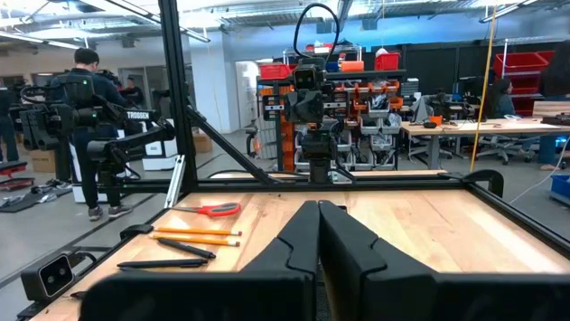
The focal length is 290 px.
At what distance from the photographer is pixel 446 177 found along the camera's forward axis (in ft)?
2.47

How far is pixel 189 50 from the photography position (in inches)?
192.94

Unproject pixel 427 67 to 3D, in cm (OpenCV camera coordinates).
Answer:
(195.2, -127.2, 394.2)

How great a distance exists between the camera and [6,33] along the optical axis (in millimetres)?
4266

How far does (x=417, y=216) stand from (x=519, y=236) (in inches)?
6.45

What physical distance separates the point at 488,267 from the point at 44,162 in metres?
5.16

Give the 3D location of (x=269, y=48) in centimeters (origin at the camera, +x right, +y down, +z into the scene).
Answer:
(-25.6, -188.1, 489.1)

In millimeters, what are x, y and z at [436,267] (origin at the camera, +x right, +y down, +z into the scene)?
(221, 155, 417)

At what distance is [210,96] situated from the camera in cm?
497.9

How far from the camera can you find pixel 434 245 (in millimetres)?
472

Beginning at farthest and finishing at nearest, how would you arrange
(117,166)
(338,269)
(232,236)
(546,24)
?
(546,24)
(117,166)
(232,236)
(338,269)

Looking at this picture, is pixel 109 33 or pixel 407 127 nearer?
pixel 407 127

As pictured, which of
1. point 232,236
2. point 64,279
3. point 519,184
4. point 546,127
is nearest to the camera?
point 64,279

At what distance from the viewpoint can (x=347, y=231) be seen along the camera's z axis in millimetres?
76

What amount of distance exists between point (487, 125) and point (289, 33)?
3.53 m

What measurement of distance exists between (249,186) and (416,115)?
349.3 centimetres

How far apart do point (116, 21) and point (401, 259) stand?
219.56 inches

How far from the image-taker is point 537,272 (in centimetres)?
39.1

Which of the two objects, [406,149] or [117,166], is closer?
[117,166]

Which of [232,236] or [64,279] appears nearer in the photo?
[64,279]

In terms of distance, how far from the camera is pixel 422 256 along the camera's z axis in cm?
44.6

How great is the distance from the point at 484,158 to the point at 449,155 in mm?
491

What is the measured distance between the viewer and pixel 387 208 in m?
0.63
